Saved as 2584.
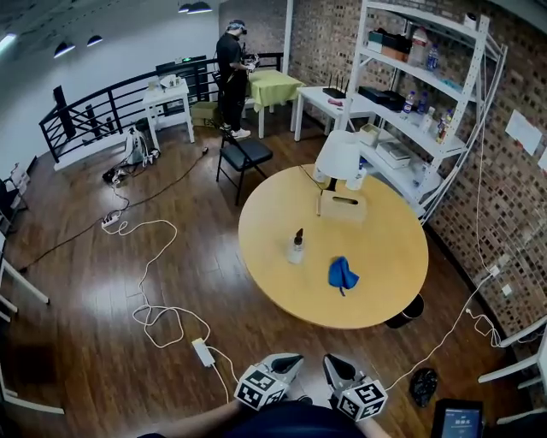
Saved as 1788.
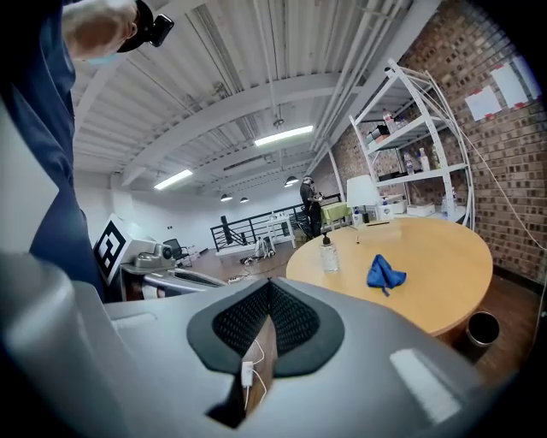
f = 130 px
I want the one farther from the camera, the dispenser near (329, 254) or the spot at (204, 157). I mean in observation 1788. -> The spot at (204, 157) is farther.
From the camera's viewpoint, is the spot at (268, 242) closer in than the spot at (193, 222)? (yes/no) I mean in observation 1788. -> yes
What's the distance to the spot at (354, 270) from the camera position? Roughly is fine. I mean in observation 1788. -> 43 centimeters, roughly.
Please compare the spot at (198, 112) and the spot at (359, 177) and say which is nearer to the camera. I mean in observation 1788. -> The spot at (359, 177) is nearer.
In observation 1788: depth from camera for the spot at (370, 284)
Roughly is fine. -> It's 32 centimeters away.
